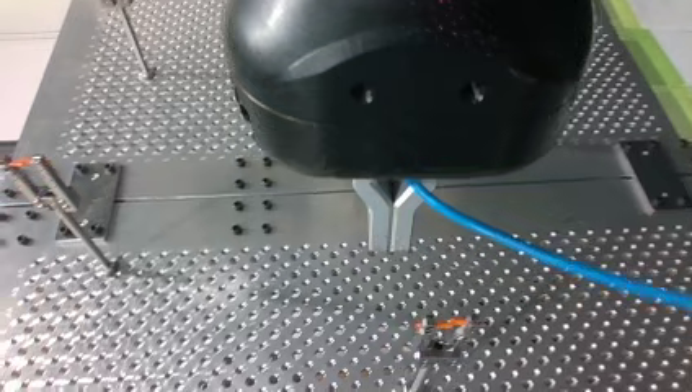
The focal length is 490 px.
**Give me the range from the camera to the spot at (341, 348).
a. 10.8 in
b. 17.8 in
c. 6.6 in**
b

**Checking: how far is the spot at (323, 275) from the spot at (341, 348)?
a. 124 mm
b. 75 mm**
b

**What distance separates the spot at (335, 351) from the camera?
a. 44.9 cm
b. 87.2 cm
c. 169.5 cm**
a

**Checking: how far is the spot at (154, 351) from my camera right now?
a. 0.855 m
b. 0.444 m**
b

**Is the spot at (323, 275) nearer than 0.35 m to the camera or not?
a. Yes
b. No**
b

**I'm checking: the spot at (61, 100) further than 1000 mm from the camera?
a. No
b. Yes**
a

